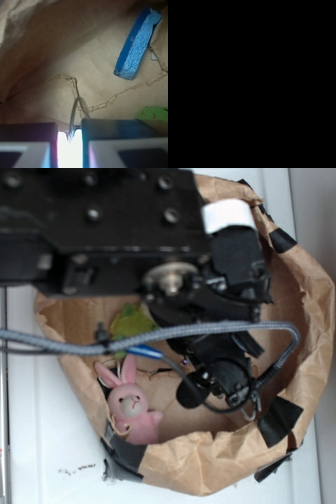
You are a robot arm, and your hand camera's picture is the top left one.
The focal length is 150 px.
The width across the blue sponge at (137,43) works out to 2 centimeters.
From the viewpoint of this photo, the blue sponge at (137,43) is 15 centimeters away.
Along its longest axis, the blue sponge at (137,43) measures 8 centimeters.
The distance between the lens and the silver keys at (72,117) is 18 centimeters.
